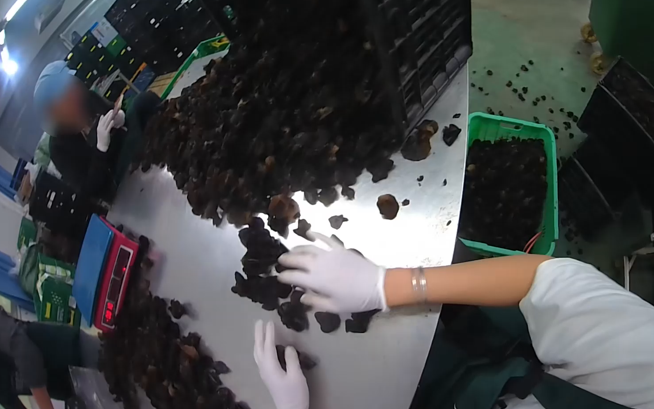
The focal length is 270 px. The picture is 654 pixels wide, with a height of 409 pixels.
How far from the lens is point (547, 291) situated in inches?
8.22

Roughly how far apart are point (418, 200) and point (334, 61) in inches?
11.23

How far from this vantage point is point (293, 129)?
497 millimetres

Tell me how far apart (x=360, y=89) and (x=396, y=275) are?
305mm

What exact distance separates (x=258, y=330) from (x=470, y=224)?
3.081 feet

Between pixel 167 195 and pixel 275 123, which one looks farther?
pixel 167 195

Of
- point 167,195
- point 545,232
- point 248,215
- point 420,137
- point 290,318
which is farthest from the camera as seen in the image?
point 545,232

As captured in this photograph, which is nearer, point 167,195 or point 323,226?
point 323,226

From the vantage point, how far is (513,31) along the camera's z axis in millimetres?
1444

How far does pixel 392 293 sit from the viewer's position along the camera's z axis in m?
0.31

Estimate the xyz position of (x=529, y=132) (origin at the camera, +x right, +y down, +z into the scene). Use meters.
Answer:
(0.893, -0.308, 0.926)

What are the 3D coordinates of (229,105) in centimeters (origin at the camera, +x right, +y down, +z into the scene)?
(-20.8, -20.4, 52.1)

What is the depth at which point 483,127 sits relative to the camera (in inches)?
39.88

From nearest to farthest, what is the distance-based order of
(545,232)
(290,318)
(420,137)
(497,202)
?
(290,318) → (420,137) → (545,232) → (497,202)

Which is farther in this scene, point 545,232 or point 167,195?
point 545,232

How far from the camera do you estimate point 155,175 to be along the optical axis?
744 millimetres

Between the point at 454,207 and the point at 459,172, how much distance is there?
0.07 m

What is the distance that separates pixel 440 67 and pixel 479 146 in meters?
0.78

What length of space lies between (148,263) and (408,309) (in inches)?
25.32

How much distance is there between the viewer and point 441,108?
462mm

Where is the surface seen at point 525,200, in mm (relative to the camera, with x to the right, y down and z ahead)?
(790, -1, 878)

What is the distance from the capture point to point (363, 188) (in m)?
0.46

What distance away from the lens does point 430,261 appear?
37.6 centimetres
